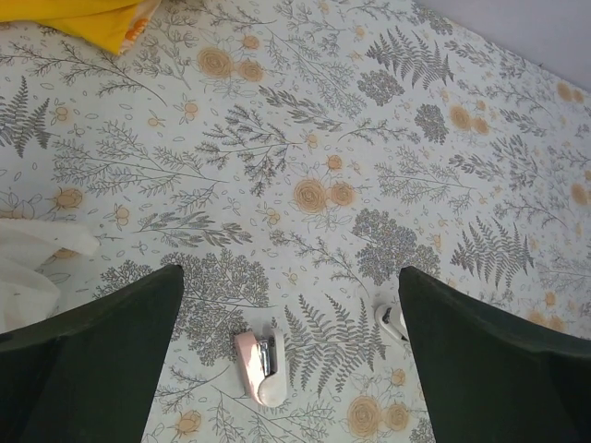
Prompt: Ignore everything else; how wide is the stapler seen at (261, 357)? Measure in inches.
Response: ~1.5 in

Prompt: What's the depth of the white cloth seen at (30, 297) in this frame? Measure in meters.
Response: ~0.244 m

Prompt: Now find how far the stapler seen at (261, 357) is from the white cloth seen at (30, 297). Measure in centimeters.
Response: ~18.1 cm

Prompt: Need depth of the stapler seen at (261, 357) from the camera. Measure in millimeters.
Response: ~316 mm

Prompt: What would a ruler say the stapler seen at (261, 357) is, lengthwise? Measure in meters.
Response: ~0.056 m

